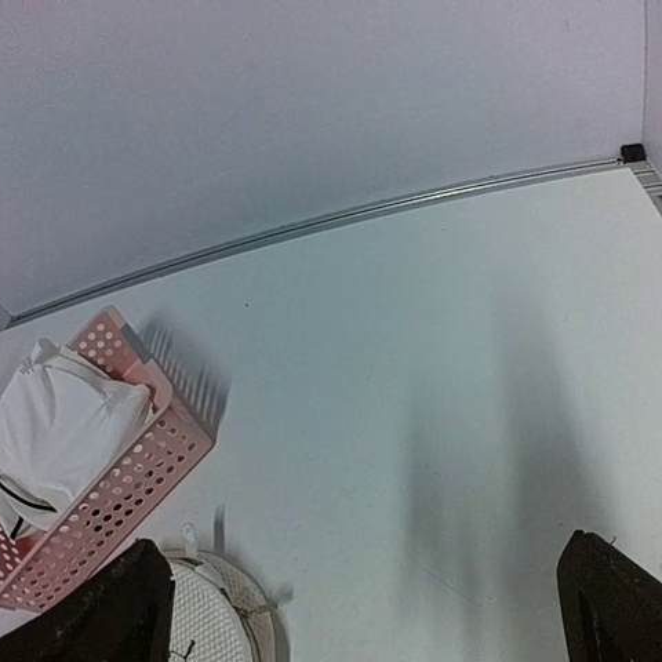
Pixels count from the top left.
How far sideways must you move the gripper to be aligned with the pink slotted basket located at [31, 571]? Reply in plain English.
The left/right displacement of the pink slotted basket located at [31, 571] relative to the tool tip is 29.5 centimeters to the left.
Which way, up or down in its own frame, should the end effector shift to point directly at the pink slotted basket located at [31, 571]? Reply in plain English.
In the gripper frame, the vertical direction toward the pink slotted basket located at [31, 571] is down.
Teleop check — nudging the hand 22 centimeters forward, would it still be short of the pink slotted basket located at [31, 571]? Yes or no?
no
